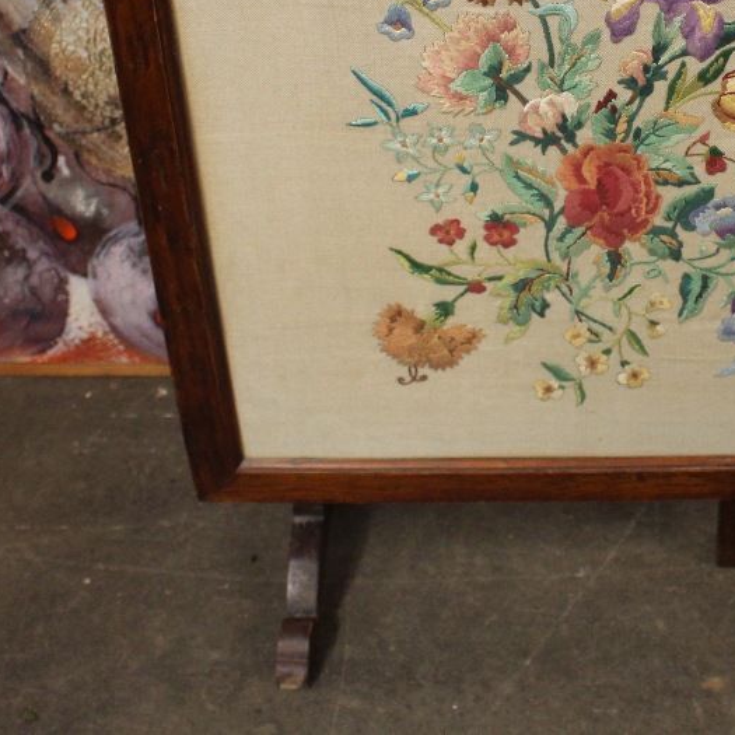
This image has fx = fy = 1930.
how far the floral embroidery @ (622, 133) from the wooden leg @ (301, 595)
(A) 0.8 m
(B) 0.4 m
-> B
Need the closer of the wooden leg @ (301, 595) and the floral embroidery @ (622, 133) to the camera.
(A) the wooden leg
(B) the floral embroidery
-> B
